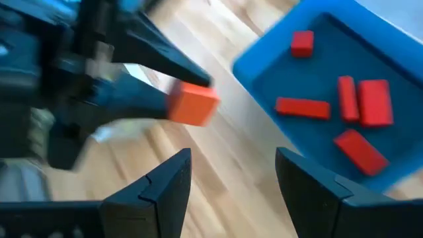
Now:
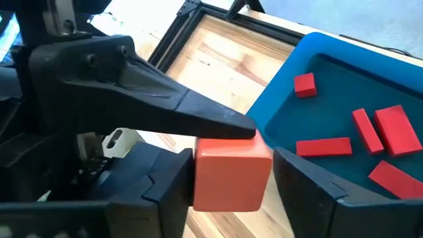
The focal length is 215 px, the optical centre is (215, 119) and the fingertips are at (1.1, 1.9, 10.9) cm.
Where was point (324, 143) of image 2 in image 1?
[304, 102]
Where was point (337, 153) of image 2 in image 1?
[313, 115]
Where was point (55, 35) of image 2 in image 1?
out of view
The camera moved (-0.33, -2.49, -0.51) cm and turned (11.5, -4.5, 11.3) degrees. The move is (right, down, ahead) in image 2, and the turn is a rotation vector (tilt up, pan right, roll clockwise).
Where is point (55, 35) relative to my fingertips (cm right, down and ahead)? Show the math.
Match in image 1: out of view, so can't triangulate
Depth by eye ~ 9.2 cm
Right of the camera = (x - centre x) * depth / focal length = (55 - 215) * 9.2 / 215 = -6.8 cm
Down from the camera = (y - centre y) * depth / focal length = (35 - 119) * 9.2 / 215 = -3.6 cm
Offset = (right, down, depth) - fingertips = (-6.8, -3.6, 9.2) - (1.1, 1.9, 10.9) = (-7.9, -5.5, -1.7) cm
Would closing now pinch that exact spot? no
